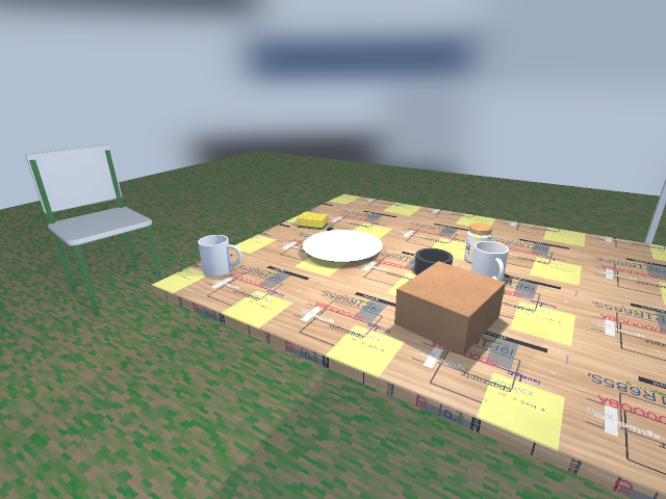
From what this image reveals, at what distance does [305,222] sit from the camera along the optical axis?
1.324 meters

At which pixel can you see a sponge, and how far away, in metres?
[312,220], 1.313 metres

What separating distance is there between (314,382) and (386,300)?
953 millimetres

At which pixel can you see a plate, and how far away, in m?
(342, 245), 1.183 m

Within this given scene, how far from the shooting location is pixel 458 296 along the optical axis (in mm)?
752

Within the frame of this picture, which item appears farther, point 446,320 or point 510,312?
point 510,312

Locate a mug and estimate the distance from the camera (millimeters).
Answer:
[489,260], 937 millimeters

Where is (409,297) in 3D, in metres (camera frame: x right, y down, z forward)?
(0.149, 0.094, 0.768)

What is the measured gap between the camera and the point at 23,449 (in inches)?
55.87

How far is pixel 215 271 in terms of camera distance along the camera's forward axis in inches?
40.04

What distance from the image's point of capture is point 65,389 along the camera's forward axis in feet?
5.547

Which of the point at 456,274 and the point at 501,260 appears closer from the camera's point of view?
the point at 456,274

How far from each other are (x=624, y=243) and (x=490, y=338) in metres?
0.726

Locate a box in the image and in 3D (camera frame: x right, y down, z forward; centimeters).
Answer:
(449,306), at (21.3, 10.4, 72.2)

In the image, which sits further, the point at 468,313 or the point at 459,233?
the point at 459,233

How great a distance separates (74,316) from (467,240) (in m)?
2.178

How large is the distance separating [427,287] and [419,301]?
4.6 cm

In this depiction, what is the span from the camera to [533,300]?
894 millimetres

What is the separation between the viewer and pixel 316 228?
131.9 cm

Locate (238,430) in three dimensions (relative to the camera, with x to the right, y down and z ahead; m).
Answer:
(-0.355, 0.684, 1.482)

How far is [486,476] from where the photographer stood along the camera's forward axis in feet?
4.274
